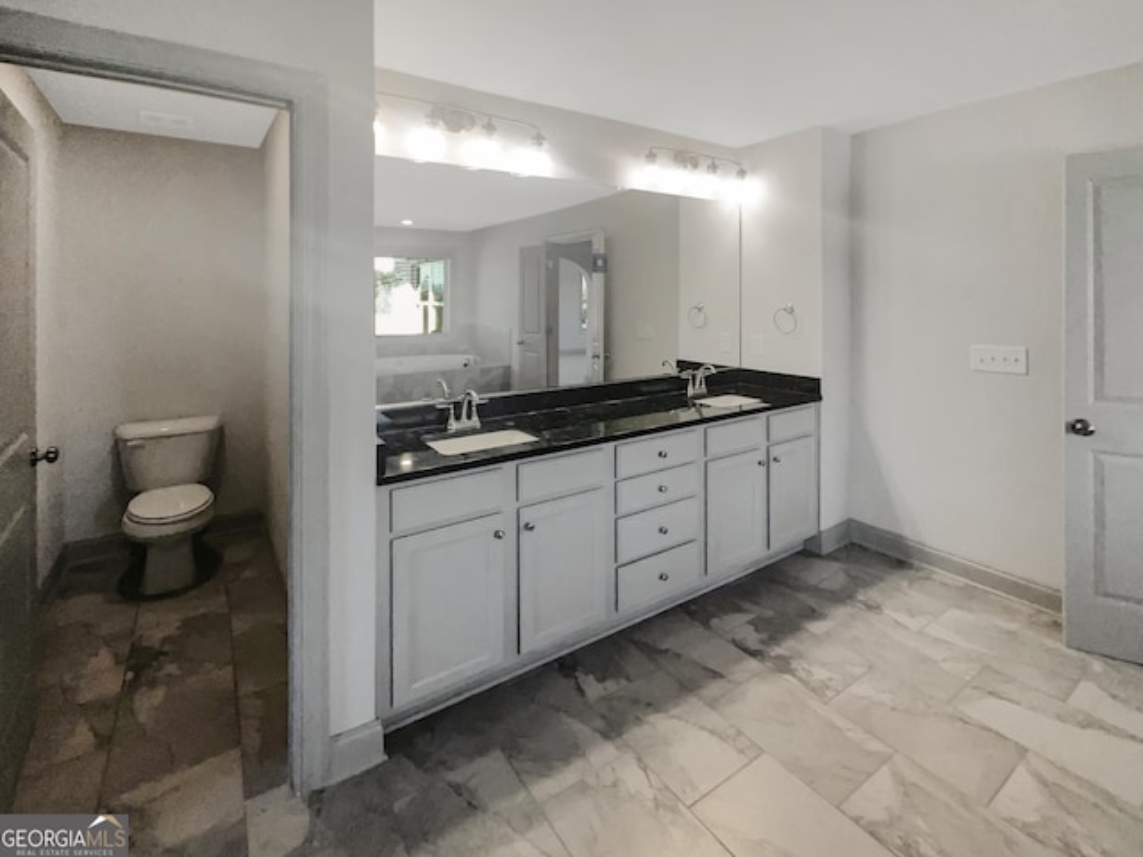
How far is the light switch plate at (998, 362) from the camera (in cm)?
281.1
